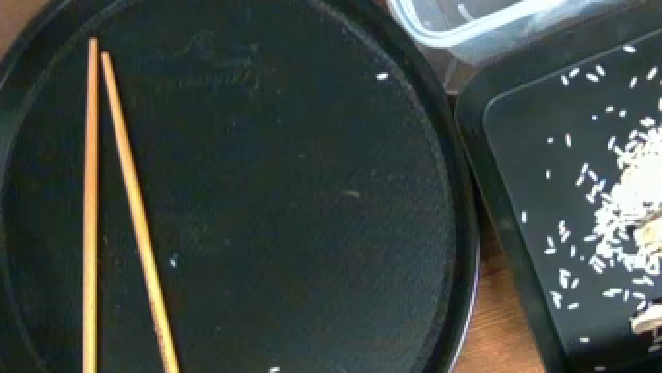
The distance from the camera to the spot at (422, 348) is 14.6 in.
Of the two, the spot at (72, 47) and the spot at (511, 230), the farther is the spot at (72, 47).
In this image, the depth of the spot at (519, 321) is roughly 14.0 in.
Going straight from the spot at (631, 76) to the spot at (511, 230) covers 4.2 in.
Given the spot at (317, 263) and the spot at (631, 76), the farther one from the lens is the spot at (317, 263).
